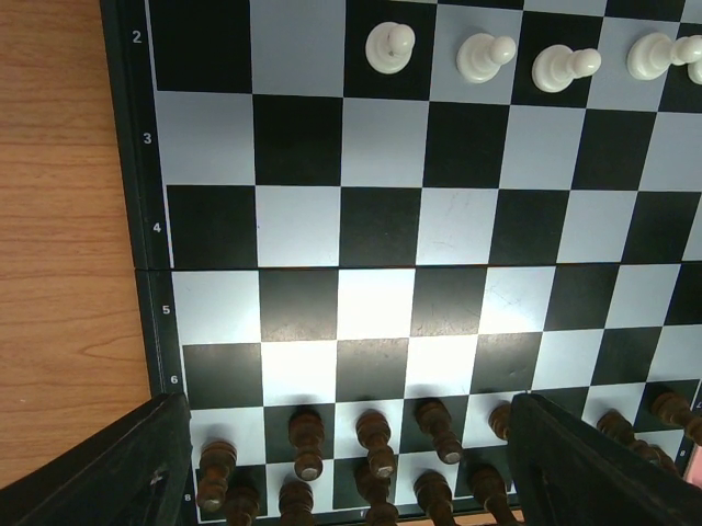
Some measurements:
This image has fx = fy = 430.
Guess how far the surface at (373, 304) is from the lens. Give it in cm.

roughly 17.8 cm

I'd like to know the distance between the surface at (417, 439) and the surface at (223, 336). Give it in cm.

roughly 10.4 cm

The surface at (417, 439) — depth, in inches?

roughly 8.0 in

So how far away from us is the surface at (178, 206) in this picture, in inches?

roughly 6.1 in

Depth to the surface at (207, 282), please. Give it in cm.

roughly 16.6 cm

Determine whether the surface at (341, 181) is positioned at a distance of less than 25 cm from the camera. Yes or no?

yes

